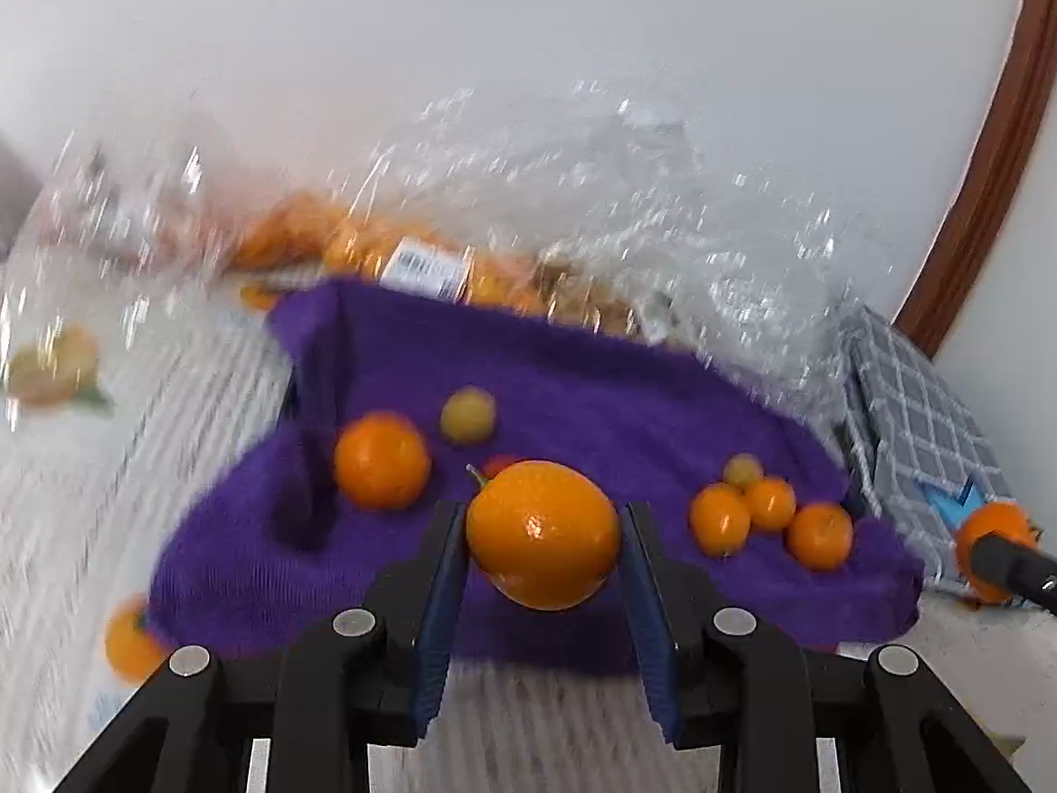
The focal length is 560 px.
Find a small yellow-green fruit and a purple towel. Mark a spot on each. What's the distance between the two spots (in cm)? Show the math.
Small yellow-green fruit: pixel (467, 416), depth ≈ 27.0 cm
Purple towel: pixel (552, 372), depth ≈ 35.7 cm
Gap in the image plane ≈ 4.8 cm
Depth gap = 35.7 − 27.0 = 8.7 cm
Distance = √(gap in the image plane² + depth gap²) = √(4.8² + 8.7²) = 9.9 cm
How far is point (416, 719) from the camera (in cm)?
6.4
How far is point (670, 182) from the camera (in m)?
0.421
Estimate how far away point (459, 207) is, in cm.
41.0
